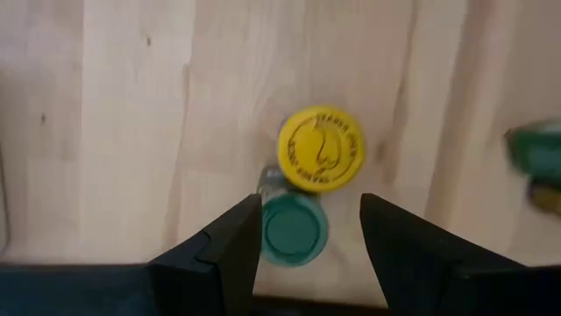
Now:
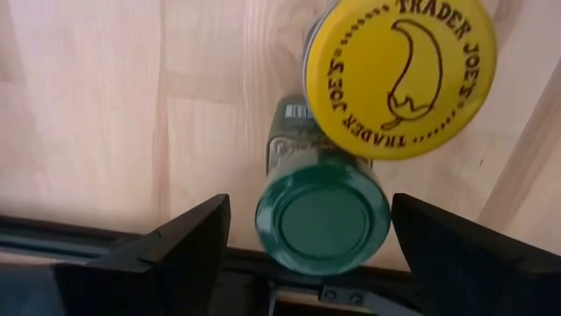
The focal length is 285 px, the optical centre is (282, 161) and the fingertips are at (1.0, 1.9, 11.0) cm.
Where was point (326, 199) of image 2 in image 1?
[291, 214]
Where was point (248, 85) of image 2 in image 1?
[240, 160]
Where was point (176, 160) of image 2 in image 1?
[184, 217]
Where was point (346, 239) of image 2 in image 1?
[304, 239]
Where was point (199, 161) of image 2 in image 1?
[202, 217]
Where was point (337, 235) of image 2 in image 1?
[300, 239]
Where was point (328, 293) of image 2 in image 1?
out of view
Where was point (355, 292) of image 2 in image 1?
out of view
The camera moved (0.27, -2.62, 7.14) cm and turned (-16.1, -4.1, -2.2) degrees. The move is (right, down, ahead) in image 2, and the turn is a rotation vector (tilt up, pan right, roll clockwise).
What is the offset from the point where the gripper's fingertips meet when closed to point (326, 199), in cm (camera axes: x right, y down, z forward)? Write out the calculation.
Match in image 1: (291, 214)
Lens distortion: small
With the camera's turn undone = (291, 214) rotated by (16.1, 4.1, 2.2) degrees = (311, 134)
Disparity in y = 134 − 199 = -65 px
Pixels from centre = 134 − 161 = -27 px
Depth = (focal length × move down − pixels from centre × move ahead) / disparity = (285 × (-2.62) − (-27) × 7.14) / (-65) = (-746.7 − (-192.78)) / (-65) = -553.92 / (-65) = 8.5 cm
Right of the camera = (x − centre x) × depth / focal length = (326 − 282) × 8.5 / 285 = 1.3 cm
Down from the camera = (y − centre y) × depth / focal length = (199 − 161) × 8.5 / 285 = 1.1 cm
From the fingertips = (right, down, depth) − fingertips = (1.3, 1.1, 8.5) − (1.0, 1.9, 11.0) = (0.3, -0.8, -2.5) cm
Would closing now pinch that exact spot? maybe
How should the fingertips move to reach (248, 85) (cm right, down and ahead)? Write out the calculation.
Match in image 1: (240, 160)
Lens distortion: small
With the camera's turn undone = (240, 160) rotated by (16.1, 4.1, 2.2) degrees = (261, 77)
Disparity in x = 261 − 248 = 13 px
Pixels from centre = 261 − 282 = -21 px
Depth = (focal length × move right − pixels from centre × move ahead) / disparity = (285 × 0.27 − (-21) × 7.14) / 13 = (76.95 − (-149.94)) / 13 = 226.89 / 13 = 17.5 cm
Right of the camera = (x − centre x) × depth / focal length = (248 − 282) × 17.5 / 285 = -2.1 cm
Down from the camera = (y − centre y) × depth / focal length = (85 − 161) × 17.5 / 285 = -4.7 cm
From the fingertips = (right, down, depth) − fingertips = (-2.1, -4.7, 17.5) − (1.0, 1.9, 11.0) = (-3.1, -6.6, 6.5) cm
Would closing now pinch that exact spot? no
